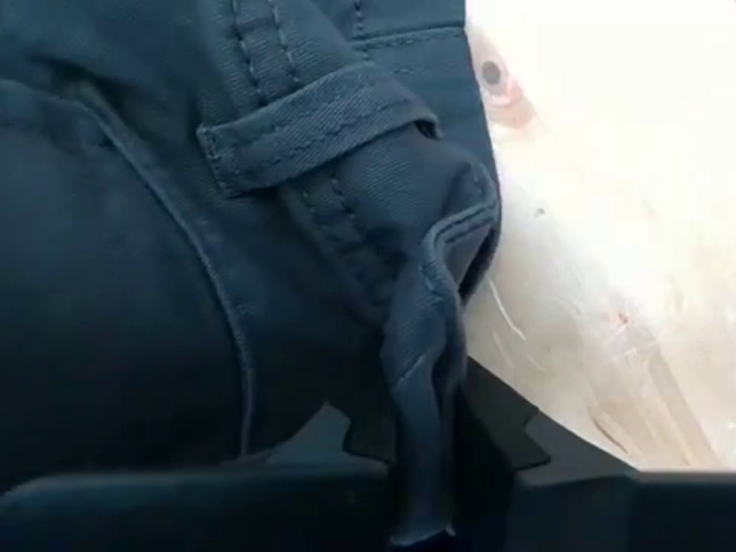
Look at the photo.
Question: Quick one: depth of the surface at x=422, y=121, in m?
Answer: Around 0.106m.

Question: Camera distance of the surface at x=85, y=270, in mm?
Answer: Roughly 119mm from the viewpoint.

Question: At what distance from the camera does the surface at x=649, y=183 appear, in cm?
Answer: The camera is 10.1cm from the surface at x=649, y=183.

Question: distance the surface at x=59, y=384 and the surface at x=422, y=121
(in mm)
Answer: Looks like 105mm.

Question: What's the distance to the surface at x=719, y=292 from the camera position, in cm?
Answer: That's 9.9cm.

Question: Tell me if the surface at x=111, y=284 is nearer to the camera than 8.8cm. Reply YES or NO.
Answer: NO

